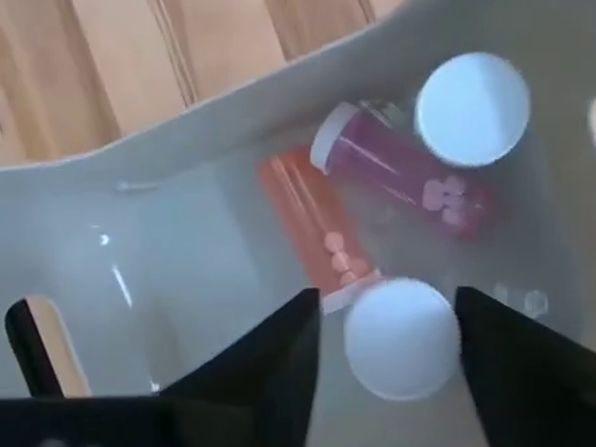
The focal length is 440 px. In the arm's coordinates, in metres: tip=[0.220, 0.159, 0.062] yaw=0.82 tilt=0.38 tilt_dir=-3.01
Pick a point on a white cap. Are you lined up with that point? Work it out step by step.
White cap: at (402, 332)
Where the gripper would land: (394, 303)
Offset right in the picture ≈ 0.003 m
Offset up in the picture ≈ -0.004 m
Picture right, in the arm's axes = (cos(yaw), sin(yaw)) = (cos(0.82), sin(0.82)) = (0.682, 0.731)
Picture up, in the arm's axes = (-sin(yaw), cos(yaw)) = (-0.731, 0.682)
Move = offset right × picture right + offset up × picture up = 0.003 × (0.682, 0.731) + (-0.004) × (-0.731, 0.682) = (0.005, -0.001) m
New position = tip + move = (0.220, 0.159) + (0.005, -0.001) = (0.225, 0.158) m
Distance to move = √(0.005² + (-0.001)²) = 0.005 m
Lined up (within 0.02 m)? 0.005 < 0.02, so yes
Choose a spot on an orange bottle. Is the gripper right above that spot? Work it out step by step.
Orange bottle: at (296, 177)
Where the gripper would land: (394, 303)
Offset right in the picture ≈ -0.048 m
Offset up in the picture ≈ 0.031 m
Picture right, in the arm's axes = (cos(yaw), sin(yaw)) = (cos(0.82), sin(0.82)) = (0.682, 0.731)
Picture up, in the arm's axes = (-sin(yaw), cos(yaw)) = (-0.731, 0.682)
Move = offset right × picture right + offset up × picture up = -0.048 × (0.682, 0.731) + 0.031 × (-0.731, 0.682) = (-0.055, -0.014) m
New position = tip + move = (0.220, 0.159) + (-0.055, -0.014) = (0.165, 0.145) m
Distance to move = √((-0.055)² + (-0.014)²) = 0.057 m
Lined up (within 0.02 m)? 0.057 ≥ 0.02, so no
